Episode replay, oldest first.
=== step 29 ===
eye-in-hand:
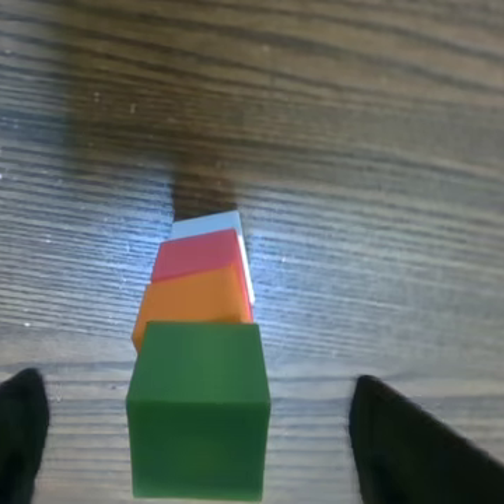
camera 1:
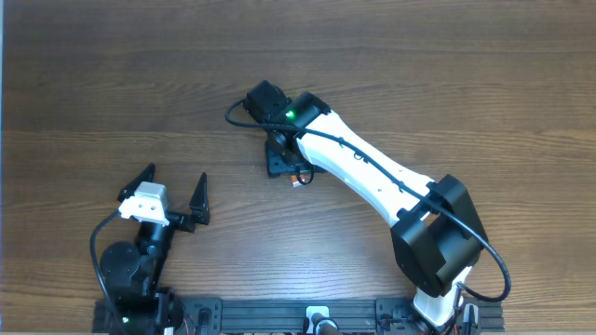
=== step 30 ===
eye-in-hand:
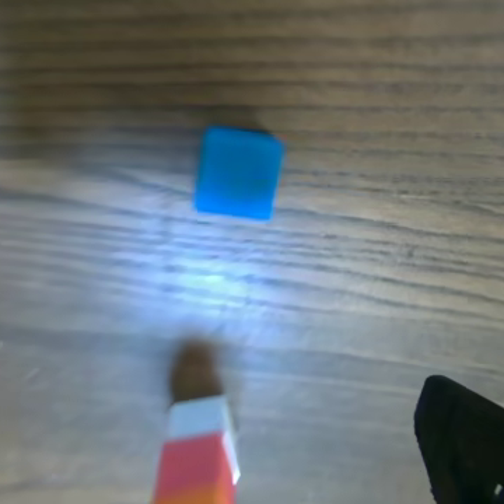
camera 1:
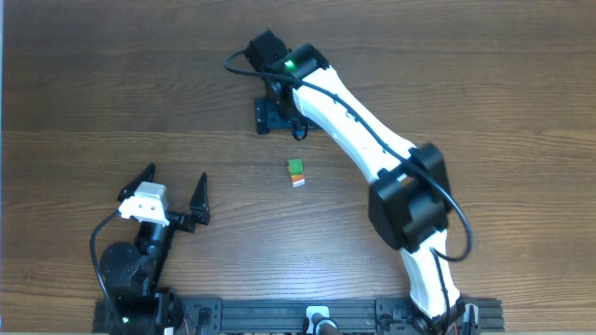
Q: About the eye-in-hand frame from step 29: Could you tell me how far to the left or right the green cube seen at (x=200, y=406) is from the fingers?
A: Right by 1 mm
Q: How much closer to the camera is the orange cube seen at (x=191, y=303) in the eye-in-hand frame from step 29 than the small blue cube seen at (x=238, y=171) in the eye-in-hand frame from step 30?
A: 34 mm
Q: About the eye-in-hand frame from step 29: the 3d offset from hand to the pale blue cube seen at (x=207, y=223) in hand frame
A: Right by 3 mm, up by 5 mm and forward by 81 mm
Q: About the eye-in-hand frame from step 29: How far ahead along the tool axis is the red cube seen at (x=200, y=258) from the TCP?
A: ~44 mm
